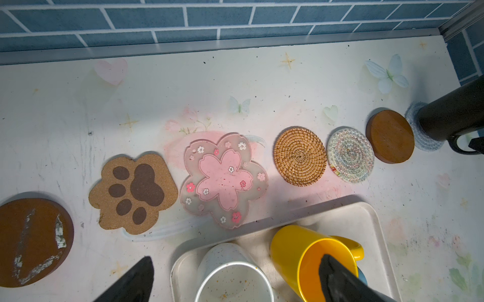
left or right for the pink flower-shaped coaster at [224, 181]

left

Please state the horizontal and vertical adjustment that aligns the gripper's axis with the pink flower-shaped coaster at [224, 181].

left: 2.1 cm / down: 7.8 cm

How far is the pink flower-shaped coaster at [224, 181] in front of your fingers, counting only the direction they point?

18.8 cm

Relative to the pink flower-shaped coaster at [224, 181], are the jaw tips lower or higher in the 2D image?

lower

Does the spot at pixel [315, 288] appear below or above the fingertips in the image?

below

